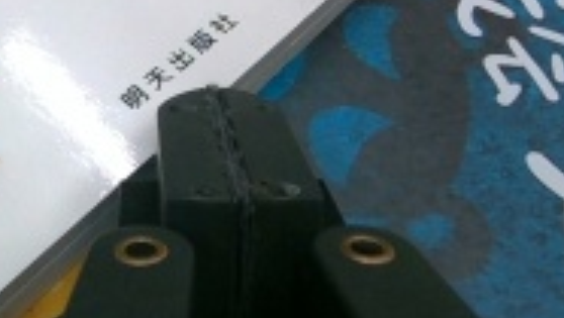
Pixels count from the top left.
is the spot at pixel [213, 304] more distant from the lens than the spot at pixel [465, 113]
[A] No
[B] Yes
-> A
What's the as-the-crow-flies distance from the spot at pixel [256, 137] to the spot at pixel [483, 174]?
[A] 9.6 inches
[B] 2.2 inches
[C] 3.6 inches
[D] 5.8 inches
-> B
Is the spot at pixel [483, 174] nearer than 7.2 inches to the camera or not?
[A] Yes
[B] No
-> A
